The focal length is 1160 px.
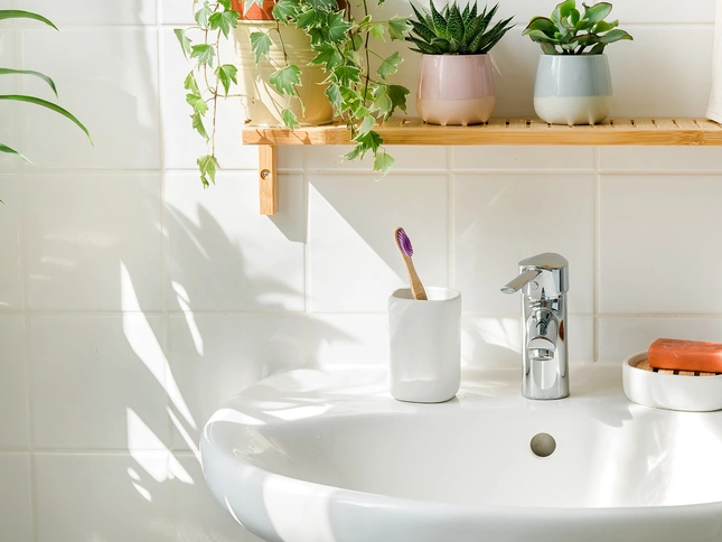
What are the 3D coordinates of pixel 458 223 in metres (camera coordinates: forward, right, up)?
(1.41, 0.12, 0.06)

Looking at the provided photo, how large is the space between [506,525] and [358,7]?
0.68 m

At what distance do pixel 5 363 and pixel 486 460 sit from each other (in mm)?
622

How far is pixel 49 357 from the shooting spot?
58.7 inches

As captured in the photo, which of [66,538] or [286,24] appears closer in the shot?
[286,24]

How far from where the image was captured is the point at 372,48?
1383 millimetres

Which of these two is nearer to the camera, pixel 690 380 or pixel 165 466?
pixel 690 380

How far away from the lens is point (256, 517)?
3.53ft

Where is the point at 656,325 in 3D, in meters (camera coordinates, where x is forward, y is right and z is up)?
(1.39, 0.36, -0.07)

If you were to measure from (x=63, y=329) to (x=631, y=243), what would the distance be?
71 cm

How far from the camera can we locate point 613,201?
1.38 metres

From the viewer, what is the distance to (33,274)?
1.48 metres

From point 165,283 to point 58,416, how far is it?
22 cm

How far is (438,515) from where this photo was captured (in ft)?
3.22

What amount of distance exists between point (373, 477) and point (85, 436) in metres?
0.41

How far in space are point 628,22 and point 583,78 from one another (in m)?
0.13

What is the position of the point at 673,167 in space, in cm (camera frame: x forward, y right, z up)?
(137, 37, 12)

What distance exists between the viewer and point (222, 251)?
4.75 ft

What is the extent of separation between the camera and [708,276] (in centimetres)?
138

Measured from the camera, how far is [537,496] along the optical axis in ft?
4.32
